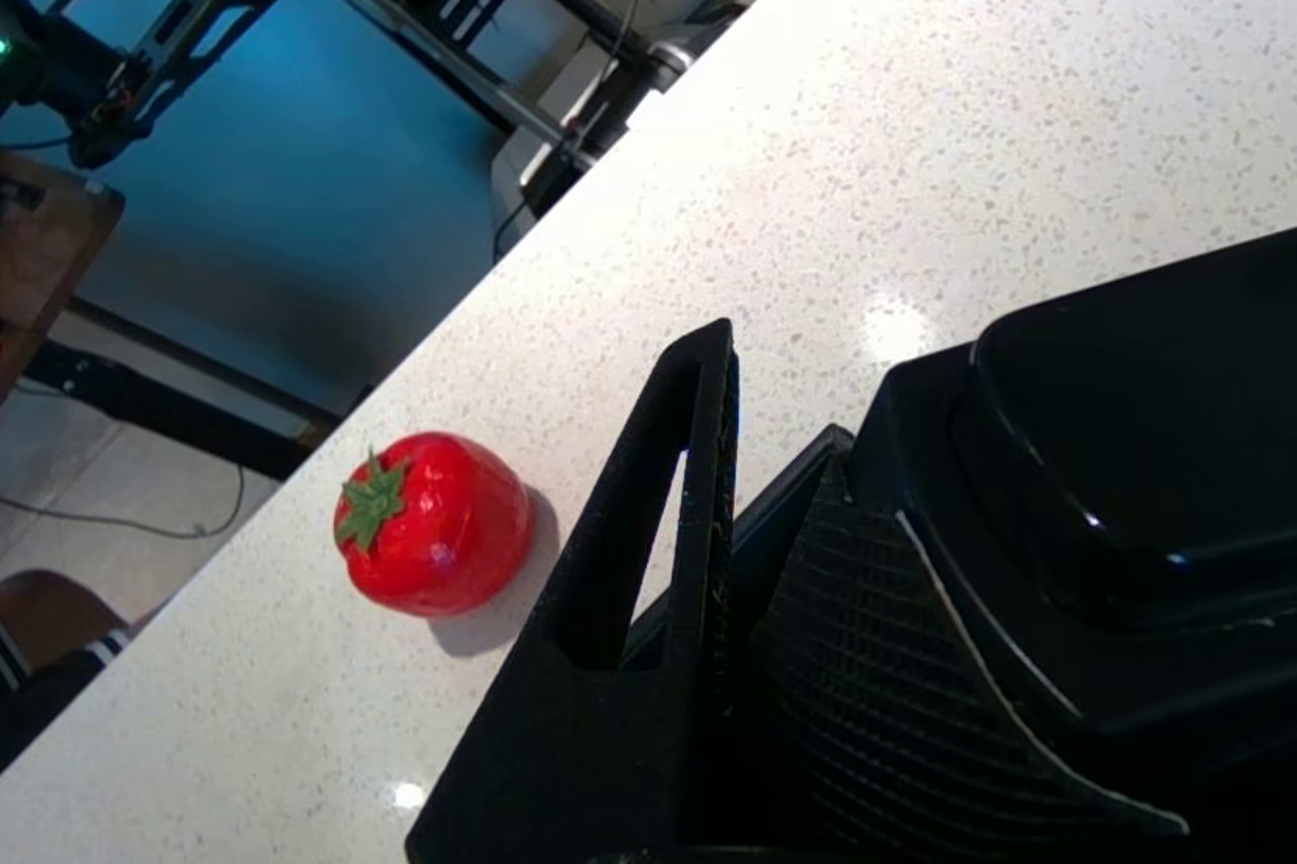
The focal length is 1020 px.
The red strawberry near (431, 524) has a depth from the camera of 0.40 metres.
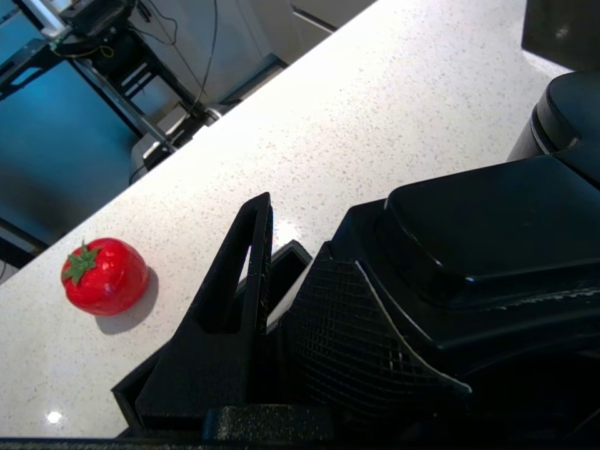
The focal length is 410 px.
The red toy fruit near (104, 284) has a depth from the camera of 0.38 metres.
